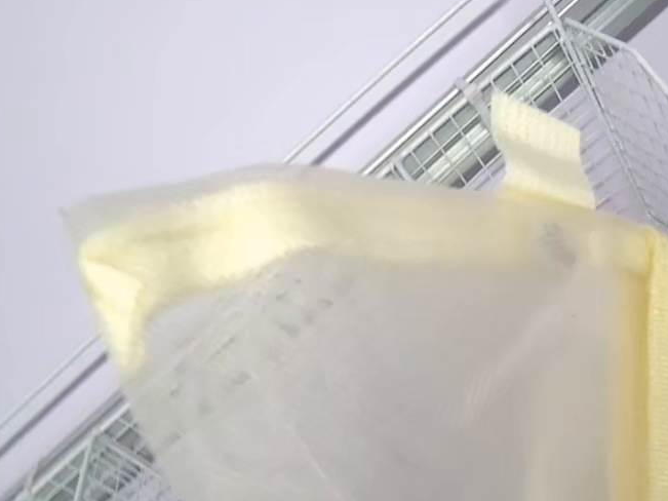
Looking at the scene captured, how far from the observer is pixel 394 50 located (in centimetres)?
38.5

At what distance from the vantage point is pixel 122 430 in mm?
410

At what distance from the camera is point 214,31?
38.0 cm

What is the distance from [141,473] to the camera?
433 mm

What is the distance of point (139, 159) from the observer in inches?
15.68

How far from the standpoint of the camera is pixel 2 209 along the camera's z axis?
0.40 m

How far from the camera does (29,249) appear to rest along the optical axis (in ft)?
1.35

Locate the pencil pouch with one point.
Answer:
(419,442)

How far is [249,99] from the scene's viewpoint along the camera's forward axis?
391 mm
